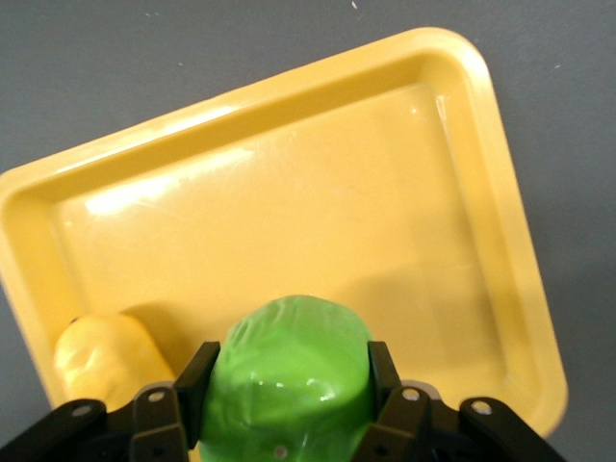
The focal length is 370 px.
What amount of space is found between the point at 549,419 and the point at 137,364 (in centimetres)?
25.9

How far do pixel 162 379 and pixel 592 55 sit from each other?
345 mm

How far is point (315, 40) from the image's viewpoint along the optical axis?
0.787ft

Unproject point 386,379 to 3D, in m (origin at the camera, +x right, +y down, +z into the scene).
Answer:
(0.025, 0.049, 0.125)

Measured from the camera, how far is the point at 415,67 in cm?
22.0

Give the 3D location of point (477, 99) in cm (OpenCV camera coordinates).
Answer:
(9.5, -7.5, 21.0)

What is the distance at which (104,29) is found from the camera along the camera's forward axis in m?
0.246

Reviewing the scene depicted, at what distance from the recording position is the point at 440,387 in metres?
0.260

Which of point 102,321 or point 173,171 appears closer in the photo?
point 102,321

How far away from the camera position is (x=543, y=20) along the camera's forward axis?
231 millimetres

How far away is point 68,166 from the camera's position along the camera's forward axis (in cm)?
22.4

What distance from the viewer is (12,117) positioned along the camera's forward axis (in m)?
0.256

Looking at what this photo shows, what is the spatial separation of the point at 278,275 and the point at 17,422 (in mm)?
238

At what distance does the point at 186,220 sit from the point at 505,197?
0.204 metres

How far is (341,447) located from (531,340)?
6.40 inches

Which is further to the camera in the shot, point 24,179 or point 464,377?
point 464,377

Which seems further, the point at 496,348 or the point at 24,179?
the point at 496,348

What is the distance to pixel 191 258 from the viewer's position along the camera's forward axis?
0.259 meters

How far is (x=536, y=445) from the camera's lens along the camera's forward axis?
90mm

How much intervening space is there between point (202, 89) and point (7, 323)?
0.227 m

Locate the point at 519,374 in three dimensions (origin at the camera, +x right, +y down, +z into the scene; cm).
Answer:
(13.7, 9.4, 24.3)
